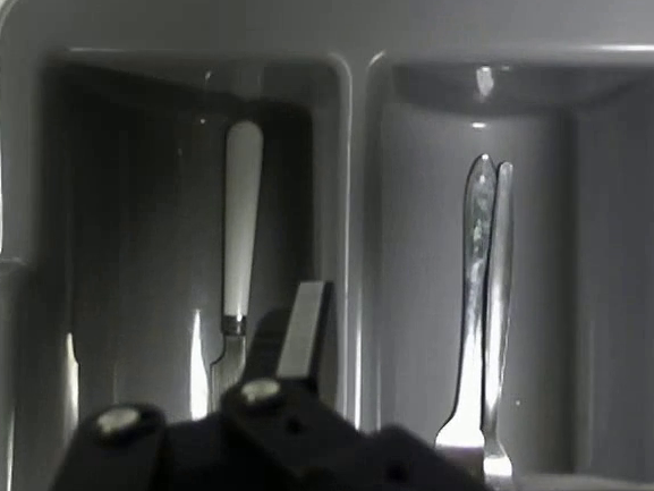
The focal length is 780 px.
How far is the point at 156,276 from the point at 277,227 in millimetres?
61

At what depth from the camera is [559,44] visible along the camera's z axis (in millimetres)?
280

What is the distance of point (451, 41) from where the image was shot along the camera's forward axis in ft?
0.932

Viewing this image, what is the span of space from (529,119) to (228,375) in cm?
19.3

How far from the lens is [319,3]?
28.9cm

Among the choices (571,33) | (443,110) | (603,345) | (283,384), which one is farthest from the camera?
(443,110)

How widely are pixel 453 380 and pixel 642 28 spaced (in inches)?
7.35

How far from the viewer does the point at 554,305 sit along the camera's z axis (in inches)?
14.69

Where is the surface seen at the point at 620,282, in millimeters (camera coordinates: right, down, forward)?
(128, 16, 329)

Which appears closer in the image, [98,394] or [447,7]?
[447,7]

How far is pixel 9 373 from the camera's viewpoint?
29.5 centimetres

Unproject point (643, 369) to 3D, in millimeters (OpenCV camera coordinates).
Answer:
(128, 50, 305)

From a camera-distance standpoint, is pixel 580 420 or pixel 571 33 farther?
pixel 580 420

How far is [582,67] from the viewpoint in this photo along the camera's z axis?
0.285 m

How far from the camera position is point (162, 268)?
1.241 ft

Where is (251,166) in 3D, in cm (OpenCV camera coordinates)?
(-3.7, -3.9, 38.5)

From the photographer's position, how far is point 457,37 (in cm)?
28.4

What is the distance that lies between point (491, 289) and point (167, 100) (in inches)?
6.98

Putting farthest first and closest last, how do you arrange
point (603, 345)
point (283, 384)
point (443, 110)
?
point (443, 110) → point (603, 345) → point (283, 384)

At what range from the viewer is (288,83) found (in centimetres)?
32.8

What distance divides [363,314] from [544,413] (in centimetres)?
13.2

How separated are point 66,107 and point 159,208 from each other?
7.5cm

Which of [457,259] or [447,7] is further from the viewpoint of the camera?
[457,259]
